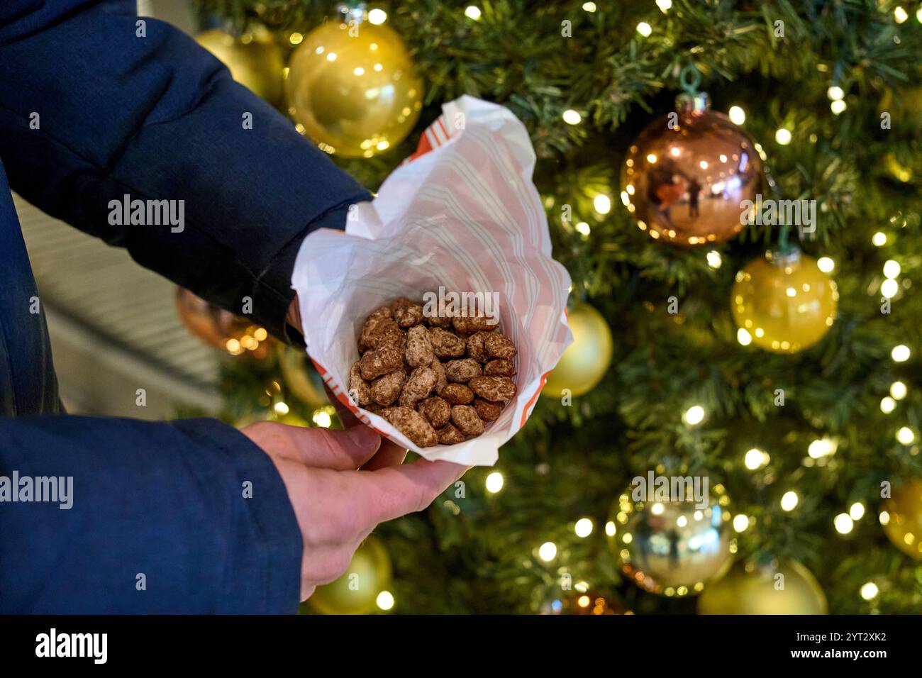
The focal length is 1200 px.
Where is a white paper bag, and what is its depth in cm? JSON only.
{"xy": [446, 248], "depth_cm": 67.6}
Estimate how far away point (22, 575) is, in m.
0.51
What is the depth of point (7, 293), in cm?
60.1
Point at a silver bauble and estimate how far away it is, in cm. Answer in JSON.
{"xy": [671, 540], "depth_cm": 90.0}
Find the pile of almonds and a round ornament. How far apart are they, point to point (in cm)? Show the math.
Pile of almonds: pixel (433, 373), depth ≈ 69.0 cm
Round ornament: pixel (691, 175), depth ≈ 79.4 cm
Gap in the image plane ≈ 21.2 cm
Depth gap = 79.4 - 69.0 = 10.4 cm
Distance = √(gap in the image plane² + depth gap²) = √(21.2² + 10.4²) = 23.6 cm
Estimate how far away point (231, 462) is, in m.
0.55
